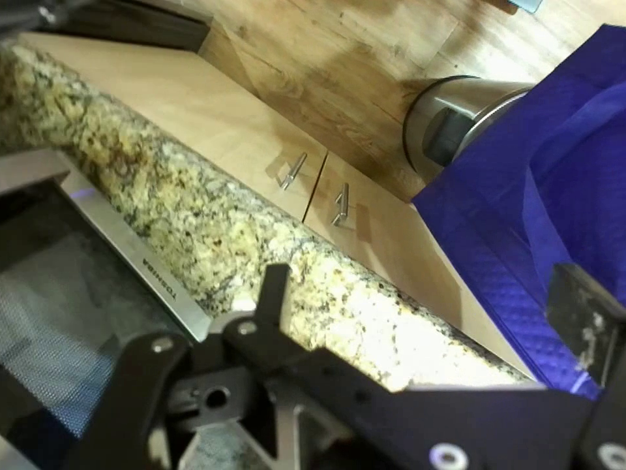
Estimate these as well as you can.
> From this vantage point, how far off is the spot at column 572, row 151?
A. 83 centimetres B. 141 centimetres C. 28 centimetres D. 48 centimetres
D
> How distant is the spot at column 572, row 151 from the spot at column 597, row 81?
A. 51 centimetres B. 24 centimetres C. 11 centimetres
C
> Is the spot at column 139, row 382 or is the spot at column 308, row 96 the farther one from the camera?
A. the spot at column 139, row 382 B. the spot at column 308, row 96
B
> please estimate depth for the spot at column 597, row 81
A. 97 centimetres B. 53 centimetres
B
> camera to the spot at column 492, row 186 distance pls
A. 94 centimetres B. 158 centimetres C. 56 centimetres D. 267 centimetres
C
> Measure the straight-line distance from the spot at column 139, row 382 to the spot at column 492, row 186.
A. 53 centimetres B. 30 centimetres
A
